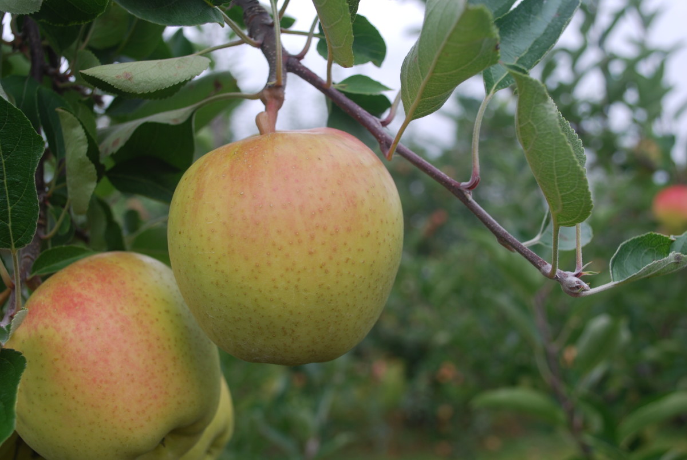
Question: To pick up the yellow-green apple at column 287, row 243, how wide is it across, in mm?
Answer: Around 83 millimeters

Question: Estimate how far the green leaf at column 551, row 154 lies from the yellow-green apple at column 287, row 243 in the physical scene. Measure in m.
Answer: Around 0.091 meters

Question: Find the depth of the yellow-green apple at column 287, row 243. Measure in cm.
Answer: Around 27.0 centimeters

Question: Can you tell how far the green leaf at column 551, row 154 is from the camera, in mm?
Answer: Around 254 millimeters

